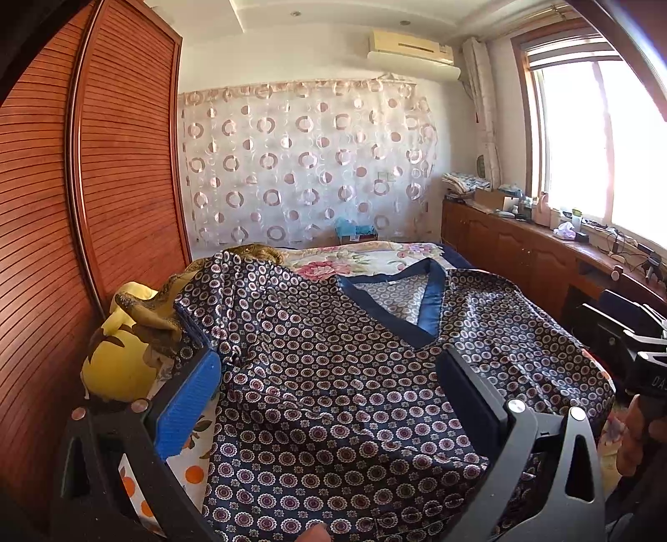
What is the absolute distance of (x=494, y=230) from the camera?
170.4 centimetres

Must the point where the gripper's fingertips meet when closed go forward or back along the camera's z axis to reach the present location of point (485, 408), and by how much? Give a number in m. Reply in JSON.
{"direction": "back", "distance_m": 0.065}

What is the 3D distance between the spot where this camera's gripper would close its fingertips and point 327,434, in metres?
0.132

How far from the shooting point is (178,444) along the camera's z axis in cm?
6.4

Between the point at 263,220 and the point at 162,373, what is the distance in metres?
2.158

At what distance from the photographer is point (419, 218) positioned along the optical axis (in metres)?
2.455

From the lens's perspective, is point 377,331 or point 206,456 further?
point 377,331

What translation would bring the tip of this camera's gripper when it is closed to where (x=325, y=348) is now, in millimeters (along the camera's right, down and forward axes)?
(-3, 58, 218)

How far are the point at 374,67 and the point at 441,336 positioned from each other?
259.8 cm

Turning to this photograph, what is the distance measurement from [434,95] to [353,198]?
1.469 metres

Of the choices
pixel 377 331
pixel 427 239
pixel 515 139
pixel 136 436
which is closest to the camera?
pixel 136 436

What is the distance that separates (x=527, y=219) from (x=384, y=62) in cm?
186.7

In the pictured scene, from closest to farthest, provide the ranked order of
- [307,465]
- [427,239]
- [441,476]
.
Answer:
[441,476] < [307,465] < [427,239]

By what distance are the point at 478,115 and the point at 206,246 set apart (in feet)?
9.990

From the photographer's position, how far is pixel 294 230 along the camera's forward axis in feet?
7.844

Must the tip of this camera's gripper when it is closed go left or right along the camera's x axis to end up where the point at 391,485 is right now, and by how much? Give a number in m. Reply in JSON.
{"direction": "right", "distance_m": 0.056}

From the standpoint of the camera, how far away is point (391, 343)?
1.148 feet

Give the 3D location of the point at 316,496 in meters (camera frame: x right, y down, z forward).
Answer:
(-0.010, 0.189, 0.168)

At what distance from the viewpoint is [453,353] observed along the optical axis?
0.096 m

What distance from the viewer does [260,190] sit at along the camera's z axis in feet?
7.215

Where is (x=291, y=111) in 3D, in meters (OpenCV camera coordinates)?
(-0.324, -1.536, 1.946)

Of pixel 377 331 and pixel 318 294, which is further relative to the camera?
pixel 318 294

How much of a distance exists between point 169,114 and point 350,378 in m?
1.492

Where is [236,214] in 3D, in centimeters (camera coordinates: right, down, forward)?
(-84.4, -62.3, 224.8)

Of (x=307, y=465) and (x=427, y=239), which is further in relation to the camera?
(x=427, y=239)

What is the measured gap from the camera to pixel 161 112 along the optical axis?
0.886 meters

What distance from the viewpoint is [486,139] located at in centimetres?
187.4
